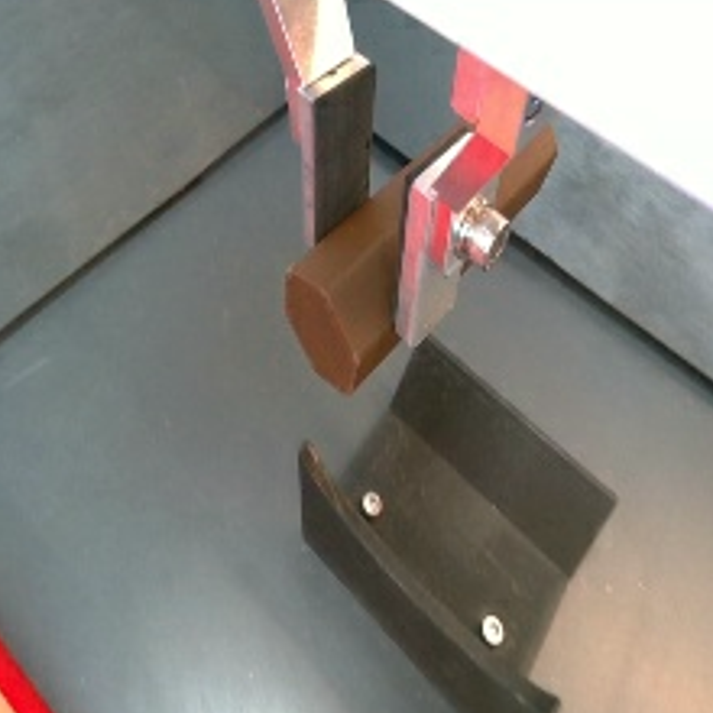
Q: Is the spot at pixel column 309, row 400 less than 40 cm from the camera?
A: Yes.
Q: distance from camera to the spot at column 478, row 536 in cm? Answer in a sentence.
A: The scene depth at the spot at column 478, row 536 is 27.0 cm.
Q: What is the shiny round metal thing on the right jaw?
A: A bolt head.
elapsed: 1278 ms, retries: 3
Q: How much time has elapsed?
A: 1278 ms
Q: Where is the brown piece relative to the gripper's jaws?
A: The brown piece is held between the two gripper jaws.
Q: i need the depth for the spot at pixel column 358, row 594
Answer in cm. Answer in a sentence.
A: In camera coordinates, the spot at pixel column 358, row 594 has a depth of 25.3 cm.
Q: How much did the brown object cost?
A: Can't tell from the photo.
